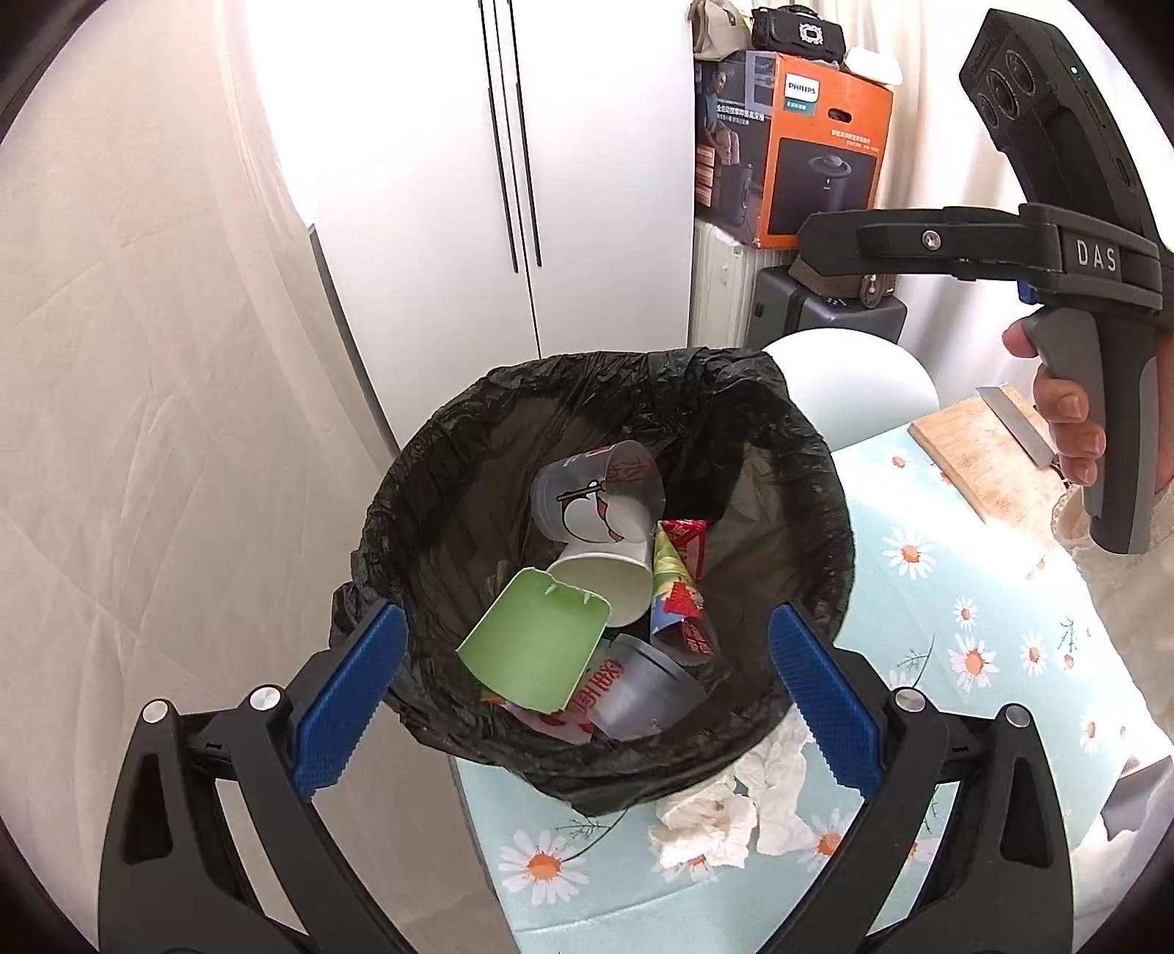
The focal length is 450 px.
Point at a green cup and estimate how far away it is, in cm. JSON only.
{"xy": [531, 646], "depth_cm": 26.4}
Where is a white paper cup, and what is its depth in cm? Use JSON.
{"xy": [608, 579], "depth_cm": 29.4}
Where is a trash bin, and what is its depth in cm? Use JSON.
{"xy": [799, 470], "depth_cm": 22.4}
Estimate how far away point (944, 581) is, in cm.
33.9
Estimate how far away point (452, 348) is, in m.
1.182
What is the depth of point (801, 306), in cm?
94.7
